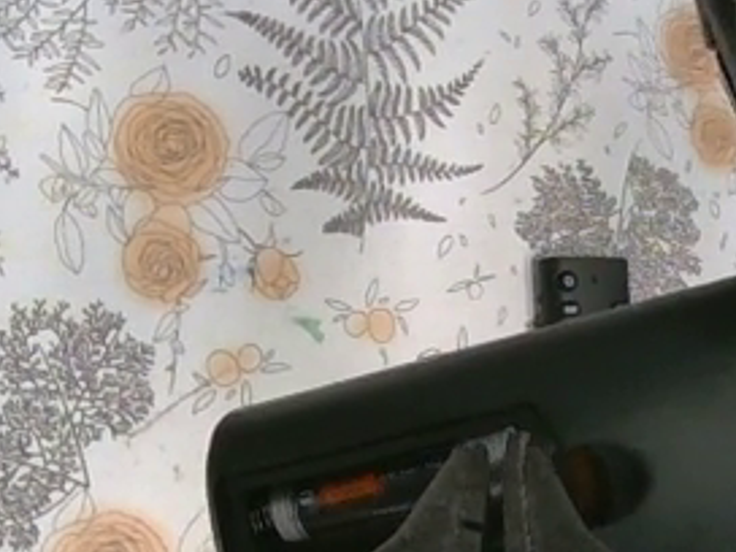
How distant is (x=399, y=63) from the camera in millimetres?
420

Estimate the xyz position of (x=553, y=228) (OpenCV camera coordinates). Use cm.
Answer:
(7.6, -1.9, 43.2)

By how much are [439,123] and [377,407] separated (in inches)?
10.75

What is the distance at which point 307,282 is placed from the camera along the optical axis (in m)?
0.396

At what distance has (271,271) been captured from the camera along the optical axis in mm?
392

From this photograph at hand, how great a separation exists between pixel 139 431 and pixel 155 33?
0.139 metres

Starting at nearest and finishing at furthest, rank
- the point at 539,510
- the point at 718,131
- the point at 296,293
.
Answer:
the point at 539,510 < the point at 296,293 < the point at 718,131

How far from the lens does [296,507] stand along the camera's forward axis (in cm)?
16.2

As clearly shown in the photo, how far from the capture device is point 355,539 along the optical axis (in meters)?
0.160

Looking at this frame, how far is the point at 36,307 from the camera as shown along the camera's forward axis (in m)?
0.365

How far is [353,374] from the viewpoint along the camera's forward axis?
0.396 meters

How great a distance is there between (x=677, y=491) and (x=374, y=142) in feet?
0.934

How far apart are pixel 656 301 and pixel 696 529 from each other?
1.33 inches

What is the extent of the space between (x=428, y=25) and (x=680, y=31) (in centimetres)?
12.2

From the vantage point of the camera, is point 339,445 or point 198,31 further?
point 198,31

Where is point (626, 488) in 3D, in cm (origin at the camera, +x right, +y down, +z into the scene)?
(3.6, 2.9, 14.3)

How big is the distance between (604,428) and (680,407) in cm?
1.1

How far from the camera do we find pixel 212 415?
37.8 centimetres

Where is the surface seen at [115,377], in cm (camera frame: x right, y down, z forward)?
(-8.4, 3.5, 36.9)

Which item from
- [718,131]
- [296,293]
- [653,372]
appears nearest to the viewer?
[653,372]

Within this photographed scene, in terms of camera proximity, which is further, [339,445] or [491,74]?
[491,74]

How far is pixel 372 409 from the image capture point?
0.162 meters

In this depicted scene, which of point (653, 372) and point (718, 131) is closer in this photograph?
point (653, 372)
